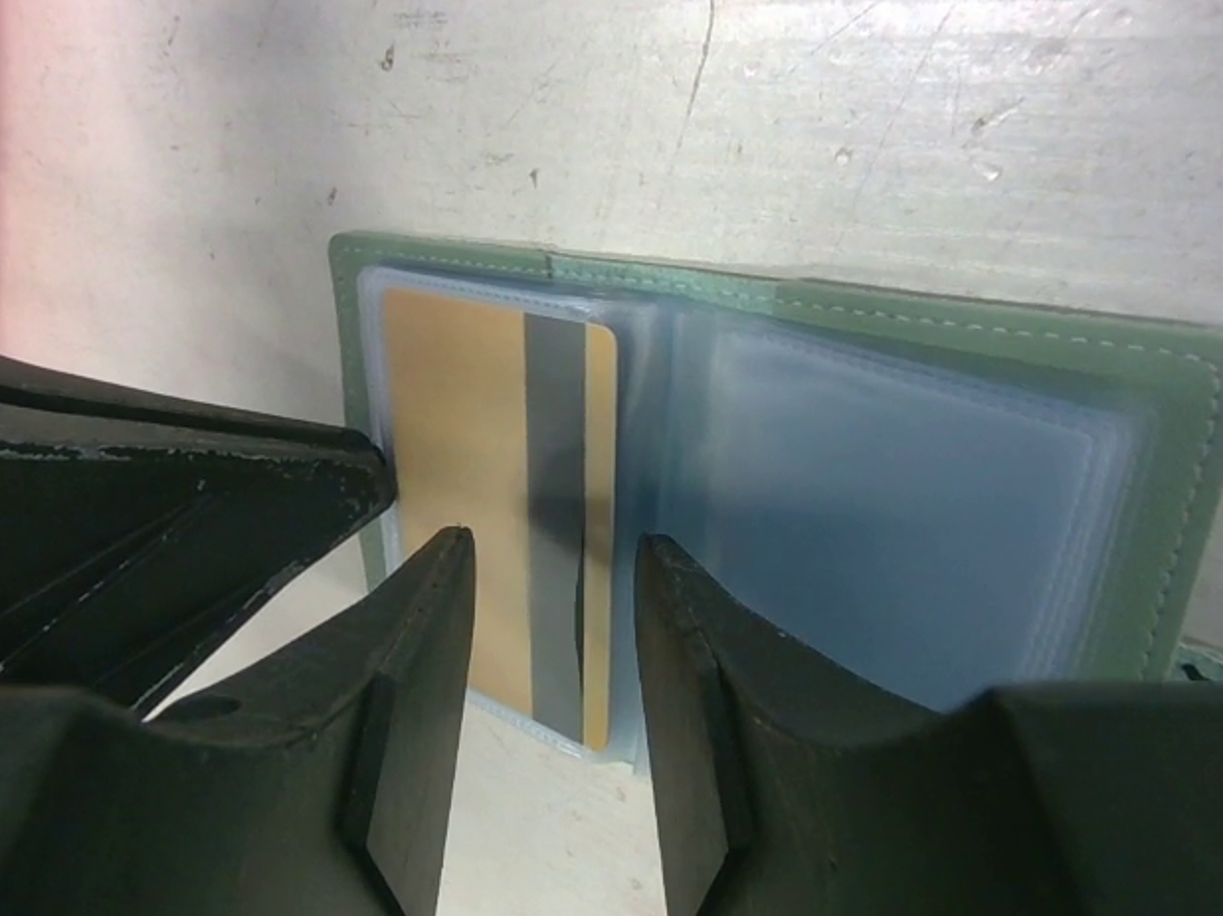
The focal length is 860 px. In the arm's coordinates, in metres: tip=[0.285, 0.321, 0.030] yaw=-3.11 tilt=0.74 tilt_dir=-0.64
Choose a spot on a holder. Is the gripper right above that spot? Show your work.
Holder: pixel (1202, 424)
Going straight down, the gripper lands at: (556, 543)
Gap right in the picture ≈ 0.085 m
Gap up in the picture ≈ 0.037 m
Picture right, in the arm's axes = (cos(yaw), sin(yaw)) = (cos(-3.11), sin(-3.11)) = (-1.000, -0.032)
Picture up, in the arm's axes = (-sin(yaw), cos(yaw)) = (0.032, -1.000)
Move = gap right · picture right + gap up · picture up = 0.085 · (-1.000, -0.032) + 0.037 · (0.032, -1.000) = (-0.084, -0.040) m
Target = tip + move = (0.285, 0.321) + (-0.084, -0.040) = (0.201, 0.281) m
Length of the move = √((-0.084)² + (-0.040)²) = 0.093 m
Lined up (within 0.02 m)? 0.093 ≥ 0.02, so no
